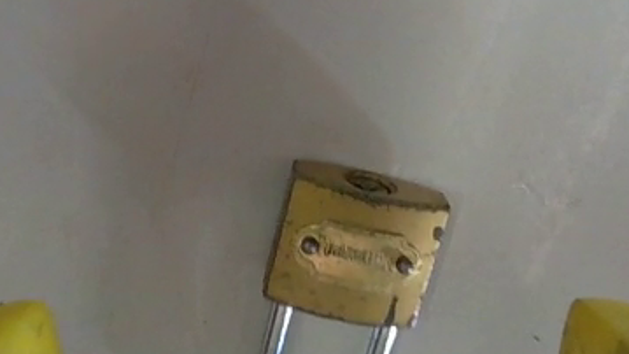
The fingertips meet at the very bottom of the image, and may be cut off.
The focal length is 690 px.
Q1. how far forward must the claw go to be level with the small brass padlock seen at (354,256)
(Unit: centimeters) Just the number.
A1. 2.9

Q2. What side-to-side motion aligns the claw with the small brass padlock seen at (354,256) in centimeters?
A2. right by 0.8

